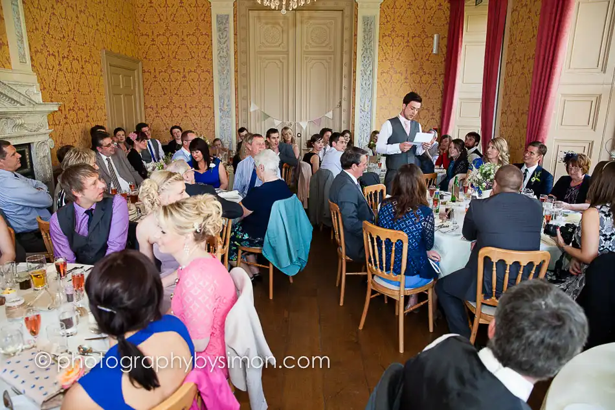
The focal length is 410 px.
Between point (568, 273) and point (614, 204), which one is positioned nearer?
point (614, 204)

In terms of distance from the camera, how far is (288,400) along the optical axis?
2508 mm

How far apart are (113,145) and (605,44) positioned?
6.14 meters

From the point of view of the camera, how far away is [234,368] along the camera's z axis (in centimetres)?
188

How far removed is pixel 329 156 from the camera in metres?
5.75

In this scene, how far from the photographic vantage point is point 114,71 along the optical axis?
7566 millimetres

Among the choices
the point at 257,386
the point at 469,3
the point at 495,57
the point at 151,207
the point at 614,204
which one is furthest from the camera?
the point at 469,3

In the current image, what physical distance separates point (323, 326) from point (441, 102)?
22.1 feet

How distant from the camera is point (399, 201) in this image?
2.97m

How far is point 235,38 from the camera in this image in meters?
8.50

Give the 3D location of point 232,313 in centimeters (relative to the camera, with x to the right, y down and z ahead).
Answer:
(-32, 46, 175)

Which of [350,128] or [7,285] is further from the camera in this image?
[350,128]

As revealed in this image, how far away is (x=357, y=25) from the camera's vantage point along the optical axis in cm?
832

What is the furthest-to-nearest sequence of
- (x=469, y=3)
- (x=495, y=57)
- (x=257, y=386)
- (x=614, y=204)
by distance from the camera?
(x=469, y=3)
(x=495, y=57)
(x=614, y=204)
(x=257, y=386)

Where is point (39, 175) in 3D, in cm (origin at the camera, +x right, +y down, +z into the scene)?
(-344, -38, 532)

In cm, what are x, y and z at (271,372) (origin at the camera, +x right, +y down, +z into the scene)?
(-24, 112, 277)

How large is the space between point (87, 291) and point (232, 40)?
8097mm

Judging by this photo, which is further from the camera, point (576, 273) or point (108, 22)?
point (108, 22)

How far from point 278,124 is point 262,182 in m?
5.01

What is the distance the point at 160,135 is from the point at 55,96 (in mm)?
3224

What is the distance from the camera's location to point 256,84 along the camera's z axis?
8812mm

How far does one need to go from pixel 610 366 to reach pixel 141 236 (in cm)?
239

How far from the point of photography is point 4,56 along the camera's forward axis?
15.7ft
